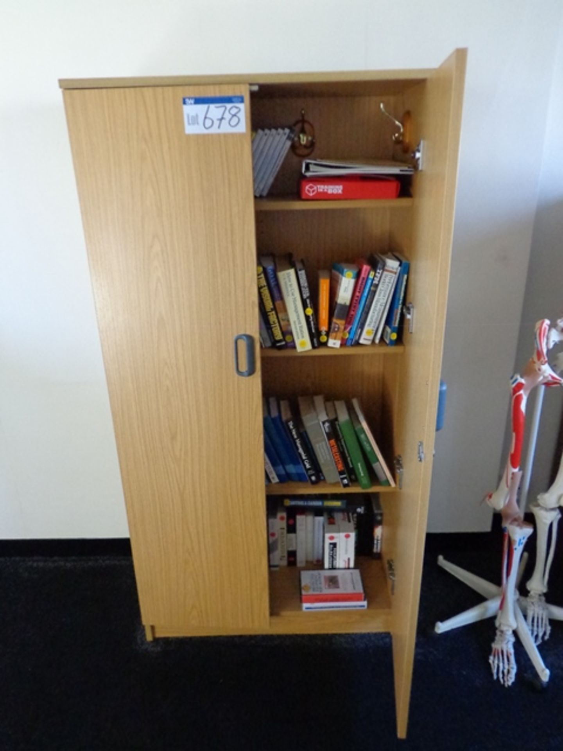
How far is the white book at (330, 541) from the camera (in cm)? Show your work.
Edges: (331, 512), (331, 569)
Actual size ≈ 21.0 cm
Size in the image = 569 − 512 = 57 px
Focal length ≈ 520 px
Depth = focal length × actual size / size in the image = 520 × 21.0 / 57 = 191.6 cm
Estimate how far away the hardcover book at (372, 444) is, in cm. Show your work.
Edges: (351, 399), (389, 486)
Actual size ≈ 31.2 cm
Size in the image = √((389 − 351)² + (486 − 399)²) = 95 px
Depth = focal length × actual size / size in the image = 520 × 31.2 / 95 = 170.8 cm
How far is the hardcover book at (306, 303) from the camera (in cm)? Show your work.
Edges: (298, 260), (317, 347)
Actual size ≈ 26.0 cm
Size in the image = √((317 − 298)² + (347 − 260)²) = 89 px
Depth = focal length × actual size / size in the image = 520 × 26.0 / 89 = 151.9 cm
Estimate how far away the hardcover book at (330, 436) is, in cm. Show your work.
Edges: (316, 396), (347, 487)
Actual size ≈ 31.8 cm
Size in the image = √((347 − 316)² + (487 − 396)²) = 96 px
Depth = focal length × actual size / size in the image = 520 × 31.8 / 96 = 172.2 cm
